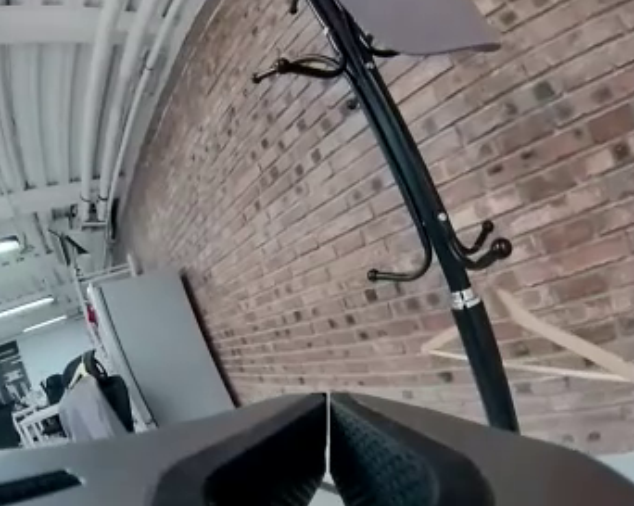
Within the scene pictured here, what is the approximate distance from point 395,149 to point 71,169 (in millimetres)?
3327

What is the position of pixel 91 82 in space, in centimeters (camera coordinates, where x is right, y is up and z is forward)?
(-132.0, 98.6, 124.1)

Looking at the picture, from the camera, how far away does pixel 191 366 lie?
1.633m

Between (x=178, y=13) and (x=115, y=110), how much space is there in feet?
2.549

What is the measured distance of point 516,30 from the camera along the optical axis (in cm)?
44.1

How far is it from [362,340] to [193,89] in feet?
4.932

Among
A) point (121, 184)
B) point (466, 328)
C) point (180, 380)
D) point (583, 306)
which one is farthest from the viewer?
point (121, 184)

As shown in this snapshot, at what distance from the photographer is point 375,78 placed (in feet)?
1.258

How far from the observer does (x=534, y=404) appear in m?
0.583

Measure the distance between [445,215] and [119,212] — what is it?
12.388 feet

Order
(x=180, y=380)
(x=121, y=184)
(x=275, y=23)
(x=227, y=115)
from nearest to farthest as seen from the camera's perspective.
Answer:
(x=275, y=23) → (x=227, y=115) → (x=180, y=380) → (x=121, y=184)

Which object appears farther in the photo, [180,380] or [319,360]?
[180,380]

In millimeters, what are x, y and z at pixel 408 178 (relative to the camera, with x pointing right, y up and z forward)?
(137, 111, 399)

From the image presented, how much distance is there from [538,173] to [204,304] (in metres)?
1.815

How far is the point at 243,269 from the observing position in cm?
134.2

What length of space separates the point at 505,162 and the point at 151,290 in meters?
1.885

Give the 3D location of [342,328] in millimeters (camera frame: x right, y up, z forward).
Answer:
(89, -275, 989)

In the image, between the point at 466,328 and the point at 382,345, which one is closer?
the point at 466,328

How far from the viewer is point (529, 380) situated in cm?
58.8

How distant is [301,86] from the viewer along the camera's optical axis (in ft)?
2.861

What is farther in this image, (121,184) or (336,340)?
(121,184)

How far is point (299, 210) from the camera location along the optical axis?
3.294 ft

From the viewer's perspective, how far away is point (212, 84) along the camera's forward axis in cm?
121.6
